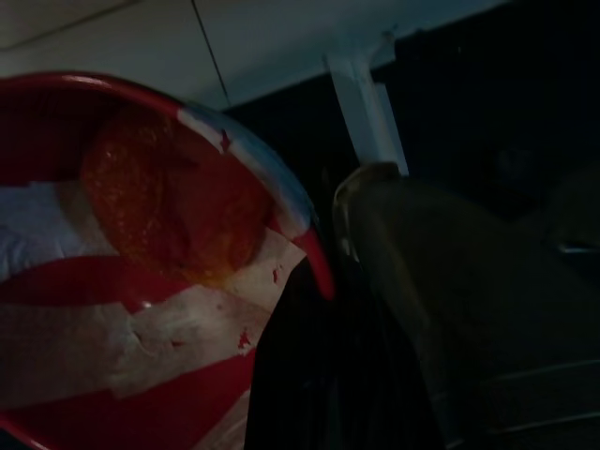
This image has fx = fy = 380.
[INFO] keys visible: Nope.
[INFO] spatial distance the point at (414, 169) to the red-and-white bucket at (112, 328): 346mm.
